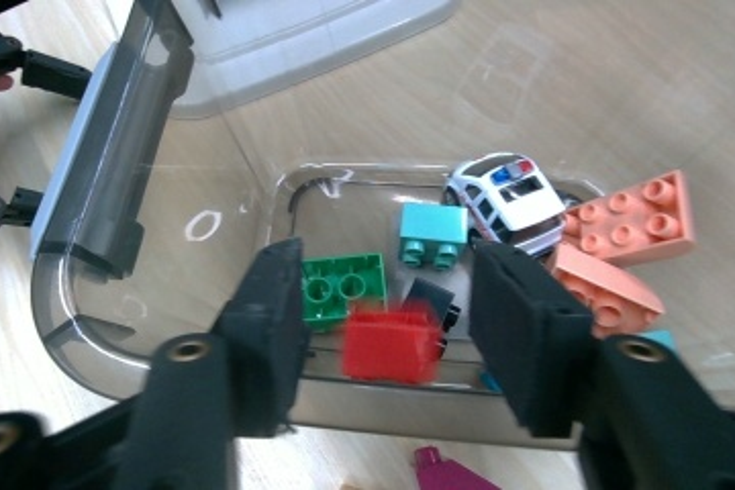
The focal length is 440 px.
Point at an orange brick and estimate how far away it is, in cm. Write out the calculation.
Pixel: (629, 227)
Opposite edges: (619, 193), (642, 261)
Size in pixels = sqrt((642 - 619)**2 + (261 - 193)**2) = 72 px
Physical size ~ 3.3 cm
Distance = focal length * physical size / size in pixels = 440 * 3.3 / 72 = 20.2 cm
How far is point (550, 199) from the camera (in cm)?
20.7
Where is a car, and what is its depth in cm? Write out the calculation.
Pixel: (497, 184)
Opposite edges: (450, 178), (562, 217)
Size in pixels = sqrt((562 - 450)**2 + (217 - 178)**2) = 119 px
Physical size ~ 5.8 cm
Distance = focal length * physical size / size in pixels = 440 * 5.8 / 119 = 21.4 cm
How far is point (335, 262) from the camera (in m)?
0.218
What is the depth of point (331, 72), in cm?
29.8
